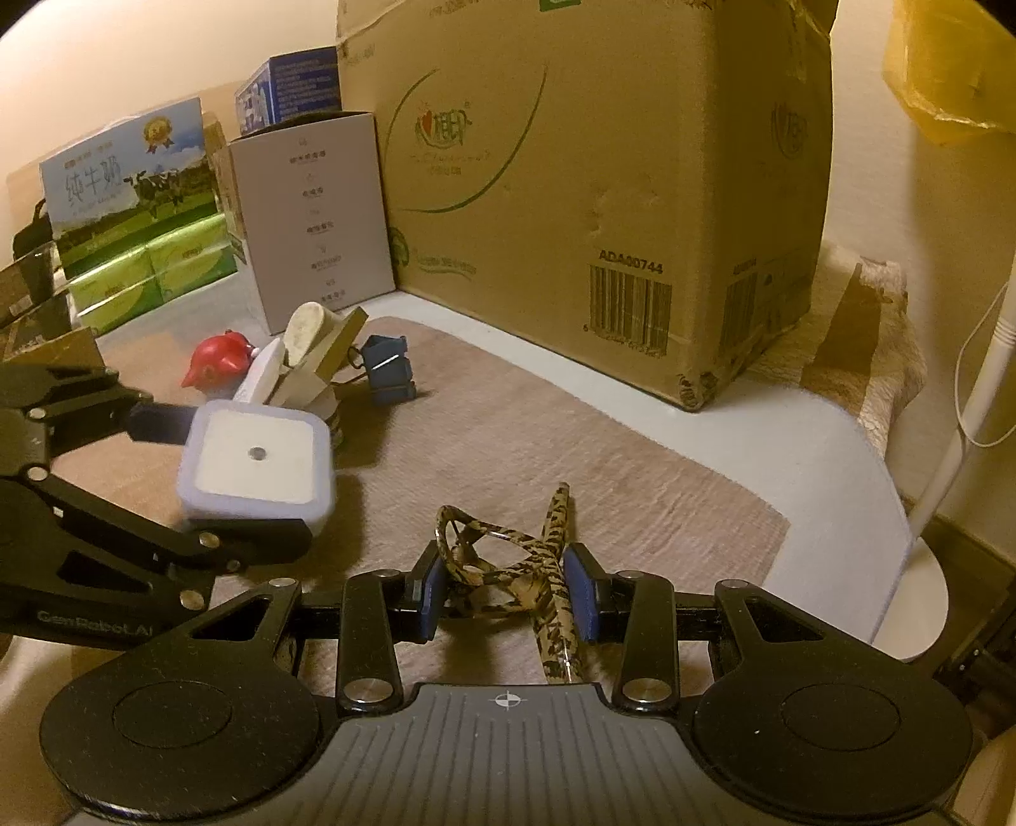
<question>Answer right or left: where is the blue binder clip relative to the red toy in the photo?</question>
<answer>Right</answer>
<question>In the photo, does the small cardboard box at (x=308, y=185) lie right or left of the big cardboard box at (x=608, y=182)?</question>
<answer>Left</answer>
<question>Is the blue binder clip less than 0.04 meters wide? Answer yes or no.</question>
<answer>Yes</answer>
<question>Against the small cardboard box at (x=308, y=185), is the big cardboard box at (x=608, y=182) farther from or nearer to the camera? Reply farther or closer.</question>
<answer>Closer</answer>
<question>Tell me whether the blue binder clip needs to go down or up in the image to reach the big cardboard box at (x=608, y=182).</question>
<answer>Up</answer>
<question>which way does the small cardboard box at (x=308, y=185) move in the image to get to the blue binder clip, up or down?</question>
<answer>Down</answer>
